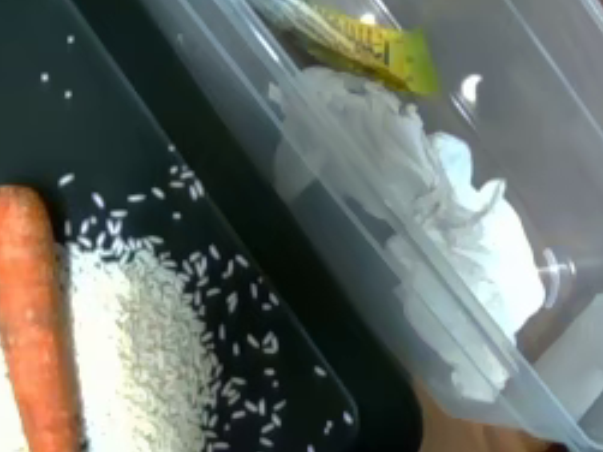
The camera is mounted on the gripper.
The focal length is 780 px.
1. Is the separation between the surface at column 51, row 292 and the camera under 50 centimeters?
yes
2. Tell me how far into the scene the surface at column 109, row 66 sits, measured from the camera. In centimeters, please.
It's roughly 33.8 centimeters from the lens.
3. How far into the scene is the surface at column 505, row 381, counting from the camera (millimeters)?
Close to 299 millimeters.
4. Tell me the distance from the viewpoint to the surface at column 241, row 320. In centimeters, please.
34.3 centimeters.
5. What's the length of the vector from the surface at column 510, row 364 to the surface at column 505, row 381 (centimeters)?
They're about 1.6 centimeters apart.
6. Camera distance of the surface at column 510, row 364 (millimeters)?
Depth: 286 millimeters.
